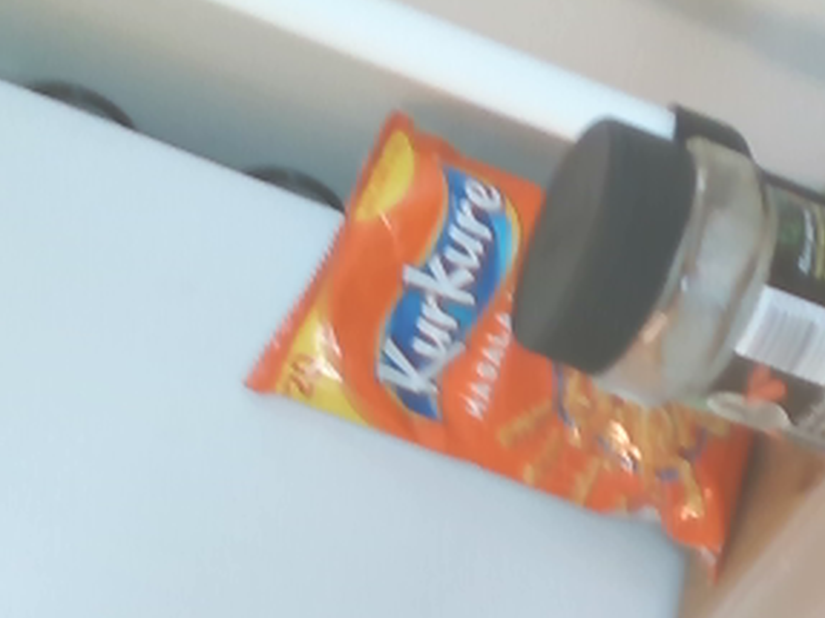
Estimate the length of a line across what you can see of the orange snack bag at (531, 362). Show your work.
True span ≈ 17.9 cm
Edges: (332, 253), (741, 476)
Apparent span = sqrt((741 - 332)^2 + (476 - 253)^2) = 466 px
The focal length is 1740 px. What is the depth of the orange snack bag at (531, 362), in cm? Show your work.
Depth = focal length * true span / apparent span = 1740 * 17.9 / 466 = 66.8 cm
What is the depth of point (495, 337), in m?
0.665
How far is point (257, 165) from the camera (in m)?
0.787
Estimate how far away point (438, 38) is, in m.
0.595
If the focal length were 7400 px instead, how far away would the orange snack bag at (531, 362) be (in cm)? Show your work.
Depth = focal length * true span / apparent span = 7400 * 17.9 / 466 = 284.2 cm
